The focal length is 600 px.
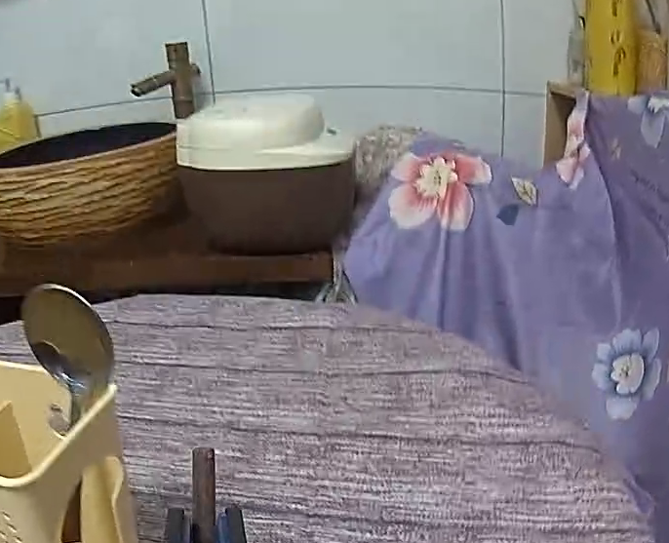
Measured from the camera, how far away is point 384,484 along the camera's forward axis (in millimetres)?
391

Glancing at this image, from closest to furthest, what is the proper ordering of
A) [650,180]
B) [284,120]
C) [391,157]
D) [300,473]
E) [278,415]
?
[300,473] → [278,415] → [284,120] → [650,180] → [391,157]

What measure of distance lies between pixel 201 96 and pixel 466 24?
1.842 feet

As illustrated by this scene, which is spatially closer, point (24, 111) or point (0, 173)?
point (0, 173)

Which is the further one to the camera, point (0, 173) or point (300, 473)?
point (0, 173)

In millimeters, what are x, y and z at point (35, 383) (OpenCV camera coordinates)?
(-138, 50, 250)

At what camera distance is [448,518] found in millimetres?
362

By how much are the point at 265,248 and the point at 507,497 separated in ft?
1.640

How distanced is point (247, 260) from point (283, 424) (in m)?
0.374

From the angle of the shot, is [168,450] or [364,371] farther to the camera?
[364,371]

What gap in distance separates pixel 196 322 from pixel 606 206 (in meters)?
0.673

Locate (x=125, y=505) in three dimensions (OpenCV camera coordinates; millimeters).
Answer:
(-96, 109, 252)

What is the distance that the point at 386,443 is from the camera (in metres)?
0.431

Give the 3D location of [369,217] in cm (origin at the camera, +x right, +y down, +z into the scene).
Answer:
(4.8, -7.3, 81.2)

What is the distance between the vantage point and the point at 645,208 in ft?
2.745

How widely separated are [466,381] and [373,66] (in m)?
0.841

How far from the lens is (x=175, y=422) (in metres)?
0.455

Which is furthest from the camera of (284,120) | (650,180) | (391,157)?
(391,157)

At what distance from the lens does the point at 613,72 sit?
96.5 centimetres

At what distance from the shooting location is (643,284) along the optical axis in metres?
0.819

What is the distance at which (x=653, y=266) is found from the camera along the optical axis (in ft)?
2.619

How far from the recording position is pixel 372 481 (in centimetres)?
39.5

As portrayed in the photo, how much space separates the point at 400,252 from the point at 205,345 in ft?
1.046
